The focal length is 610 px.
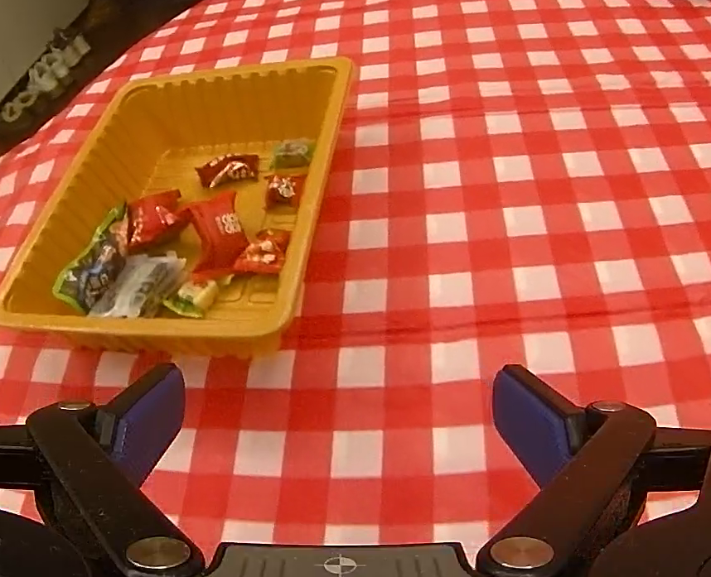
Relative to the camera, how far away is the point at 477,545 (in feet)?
0.949

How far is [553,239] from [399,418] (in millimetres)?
164

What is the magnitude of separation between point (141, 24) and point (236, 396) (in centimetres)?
273.4

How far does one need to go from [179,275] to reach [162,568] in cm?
39.2

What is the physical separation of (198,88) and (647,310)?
396 millimetres

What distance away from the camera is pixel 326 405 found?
35.6cm

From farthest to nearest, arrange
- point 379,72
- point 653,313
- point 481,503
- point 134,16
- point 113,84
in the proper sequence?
point 134,16 > point 113,84 > point 379,72 > point 653,313 > point 481,503

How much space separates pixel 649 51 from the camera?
0.534 meters

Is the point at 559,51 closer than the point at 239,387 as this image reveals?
No

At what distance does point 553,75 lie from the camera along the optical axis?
20.79 inches

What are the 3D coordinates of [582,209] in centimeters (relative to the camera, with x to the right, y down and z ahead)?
(16.2, -5.4, 42.0)

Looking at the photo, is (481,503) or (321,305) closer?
(481,503)

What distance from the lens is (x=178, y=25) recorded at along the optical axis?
0.737 meters

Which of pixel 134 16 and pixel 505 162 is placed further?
pixel 134 16

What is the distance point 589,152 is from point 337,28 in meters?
0.334

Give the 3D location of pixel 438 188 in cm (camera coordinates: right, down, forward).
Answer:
(6.2, -7.4, 45.6)

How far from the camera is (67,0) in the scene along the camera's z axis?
2497mm

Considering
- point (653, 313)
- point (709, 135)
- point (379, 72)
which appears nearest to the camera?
point (653, 313)

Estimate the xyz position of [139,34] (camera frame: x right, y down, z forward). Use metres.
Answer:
(-0.982, -1.139, 2.522)

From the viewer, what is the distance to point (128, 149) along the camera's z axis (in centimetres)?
50.2

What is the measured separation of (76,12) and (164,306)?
2824 millimetres

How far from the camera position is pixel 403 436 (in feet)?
1.098

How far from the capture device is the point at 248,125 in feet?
1.693
